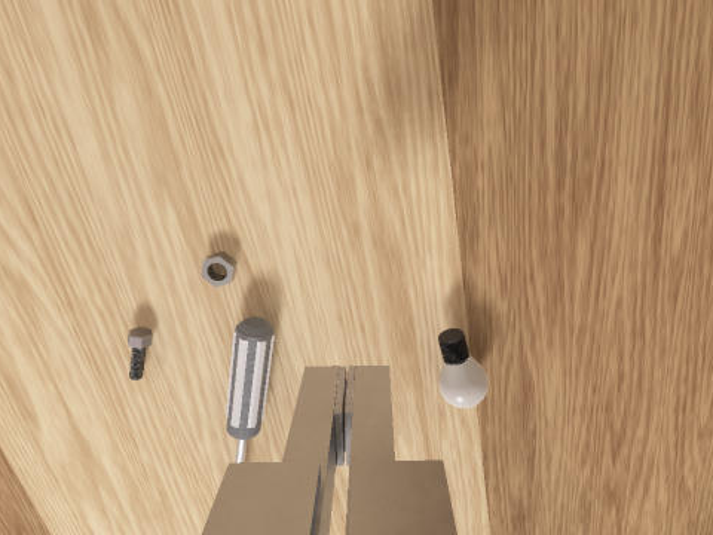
I need to know: is the nut at (214, 277) over 0.38 meters from the camera? Yes or no?
no
Measured from the camera, is pixel (226, 113) farther than the bolt at (138, 351)? Yes or no?
no
Camera-to-bulb at (459, 372) range? Tell me briefly.
Estimated at 0.210 meters.
How far does the camera sit from the screwdriver at (248, 381)? Tell me briefly.
Roughly 0.217 meters.
Measure the bulb at (459, 372) to the screwdriver at (248, 381), straight line. Tell me briefly.
About 0.093 meters, straight-line.
Please determine how far apart pixel (545, 262) and the bolt at (138, 351) are. Tell me briefly.
Around 0.187 meters, point to point.
What's the depth of pixel (507, 180) in this frame? Tell me briefly.
It's roughly 0.197 meters from the lens.
distance camera pixel (272, 159)
Tell me briefly.
Looks like 0.197 meters.
